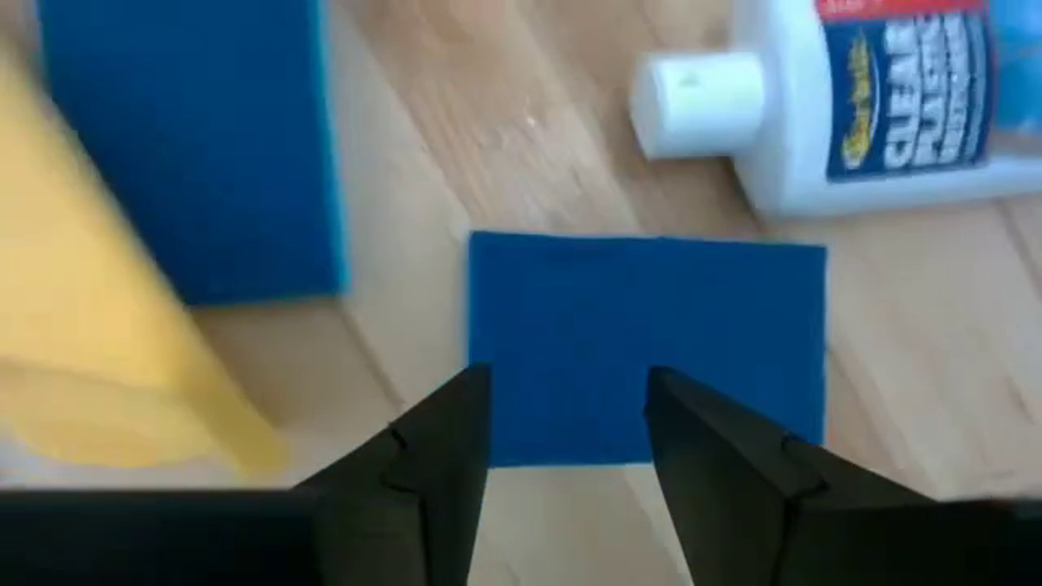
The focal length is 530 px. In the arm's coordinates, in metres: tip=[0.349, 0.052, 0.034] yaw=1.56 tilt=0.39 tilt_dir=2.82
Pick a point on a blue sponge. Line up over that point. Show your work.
Blue sponge: at (598, 308)
Going straight down, the gripper lands at: (540, 364)
Gap right in the picture ≈ 0.017 m
Gap up in the picture ≈ 0.016 m
Picture right, in the arm's axes = (cos(yaw), sin(yaw)) = (cos(1.56), sin(1.56)) = (0.011, 1.000)
Picture up, in the arm's axes = (-sin(yaw), cos(yaw)) = (-1.000, 0.011)
Move = gap right × picture right + gap up × picture up = 0.017 × (0.011, 1.000) + 0.016 × (-1.000, 0.011) = (-0.016, 0.017) m
Target = tip + move = (0.349, 0.052) + (-0.016, 0.017) = (0.333, 0.069) m
Length of the move = √((-0.016)² + 0.017²) = 0.023 m
Lined up to begin with (within 0.02 m)? 0.023 ≥ 0.02, so no
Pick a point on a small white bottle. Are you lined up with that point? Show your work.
Small white bottle: at (844, 103)
Going straight down, the gripper lands at: (540, 364)
Gap right in the picture ≈ 0.074 m
Gap up in the picture ≈ 0.069 m
Picture right, in the arm's axes = (cos(yaw), sin(yaw)) = (cos(1.56), sin(1.56)) = (0.011, 1.000)
Picture up, in the arm's axes = (-sin(yaw), cos(yaw)) = (-1.000, 0.011)
Move = gap right × picture right + gap up × picture up = 0.074 × (0.011, 1.000) + 0.069 × (-1.000, 0.011) = (-0.068, 0.075) m
Target = tip + move = (0.349, 0.052) + (-0.068, 0.075) = (0.281, 0.127) m
Length of the move = √((-0.068)² + 0.075²) = 0.101 m
Lined up (within 0.02 m)? 0.101 ≥ 0.02, so no
